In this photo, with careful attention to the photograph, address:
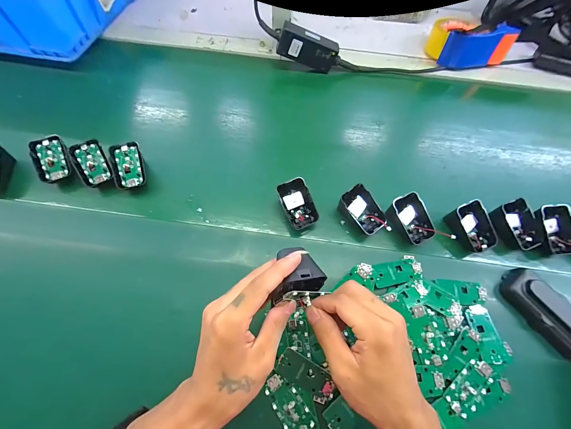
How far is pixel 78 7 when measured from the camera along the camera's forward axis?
51.5cm

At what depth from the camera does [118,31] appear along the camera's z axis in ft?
1.957

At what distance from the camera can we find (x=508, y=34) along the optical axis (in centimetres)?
51.5

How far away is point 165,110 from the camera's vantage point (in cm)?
49.4

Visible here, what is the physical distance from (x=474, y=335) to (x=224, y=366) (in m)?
0.294

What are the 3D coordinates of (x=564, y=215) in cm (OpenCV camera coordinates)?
(40.0, 0.2, 37.8)

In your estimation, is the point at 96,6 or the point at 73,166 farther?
the point at 96,6

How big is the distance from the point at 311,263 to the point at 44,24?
2.147 ft

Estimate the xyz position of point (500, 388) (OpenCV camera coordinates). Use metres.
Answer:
(0.243, 0.197, 0.298)

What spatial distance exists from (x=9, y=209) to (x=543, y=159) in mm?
872

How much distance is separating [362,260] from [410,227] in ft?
0.290

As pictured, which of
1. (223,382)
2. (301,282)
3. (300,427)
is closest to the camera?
(223,382)

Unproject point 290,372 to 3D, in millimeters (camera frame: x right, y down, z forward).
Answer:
(5, 176, 294)

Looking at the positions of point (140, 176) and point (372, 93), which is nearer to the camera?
point (140, 176)

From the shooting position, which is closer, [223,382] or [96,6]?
[223,382]

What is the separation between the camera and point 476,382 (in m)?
0.299

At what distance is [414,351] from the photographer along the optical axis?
1.008ft

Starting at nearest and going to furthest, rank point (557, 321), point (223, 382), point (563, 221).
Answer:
point (223, 382), point (557, 321), point (563, 221)

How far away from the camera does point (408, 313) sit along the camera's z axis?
0.317 m

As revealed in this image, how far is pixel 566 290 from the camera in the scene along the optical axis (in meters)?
0.354

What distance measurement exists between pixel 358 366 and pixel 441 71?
61.8cm

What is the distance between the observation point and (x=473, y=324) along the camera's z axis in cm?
32.4

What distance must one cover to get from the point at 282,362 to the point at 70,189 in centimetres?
40.8
